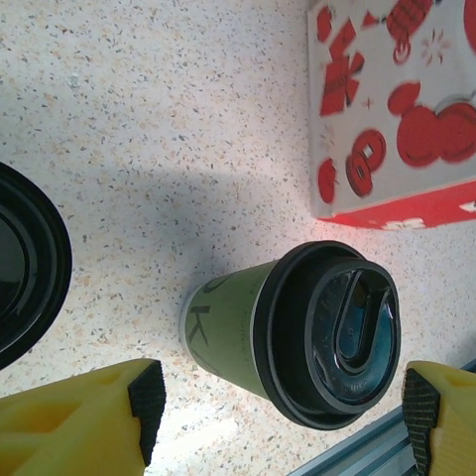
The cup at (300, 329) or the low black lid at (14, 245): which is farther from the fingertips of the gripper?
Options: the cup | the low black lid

the low black lid

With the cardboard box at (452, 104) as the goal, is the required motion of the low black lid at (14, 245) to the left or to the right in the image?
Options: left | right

right

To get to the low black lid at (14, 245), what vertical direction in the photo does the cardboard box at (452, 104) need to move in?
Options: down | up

down

